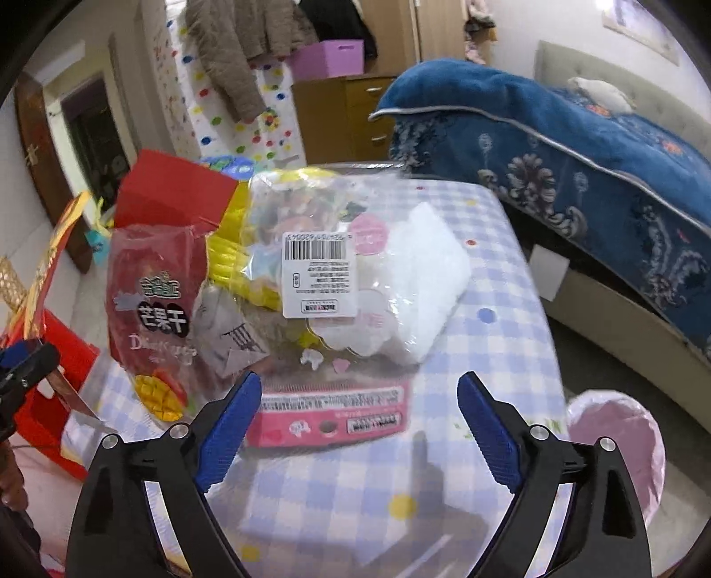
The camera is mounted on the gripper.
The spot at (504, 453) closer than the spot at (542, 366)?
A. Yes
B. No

A

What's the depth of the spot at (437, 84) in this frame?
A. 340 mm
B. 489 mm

A

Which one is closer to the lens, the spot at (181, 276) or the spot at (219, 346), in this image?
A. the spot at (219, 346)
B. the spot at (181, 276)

B

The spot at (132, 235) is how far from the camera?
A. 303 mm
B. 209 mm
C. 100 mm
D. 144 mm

C

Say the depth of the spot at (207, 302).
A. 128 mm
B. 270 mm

A

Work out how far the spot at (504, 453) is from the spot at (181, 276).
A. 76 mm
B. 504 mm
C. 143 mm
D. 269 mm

C

